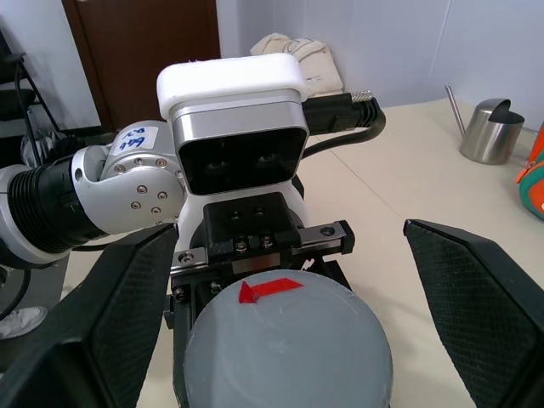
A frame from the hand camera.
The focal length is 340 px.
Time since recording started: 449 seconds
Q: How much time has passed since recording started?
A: 449 seconds
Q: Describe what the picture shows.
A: A white and black robot arm with its gripper fingers spread is seen up close over a pale tabletop, with a metal jug and a few other items behind it.
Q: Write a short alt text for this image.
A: Close-up of a robot wrist and open gripper above a cream-coloured table.
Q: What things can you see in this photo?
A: A robot arm with a black gripper, a round grey disc with a red arrow, a metal jug, a beige cloth item, and a teal and orange item on a pale table.
Q: Out of the point at pixel [288, 344] and the spot at [330, 273], which is closer in?
A: The point at pixel [288, 344].
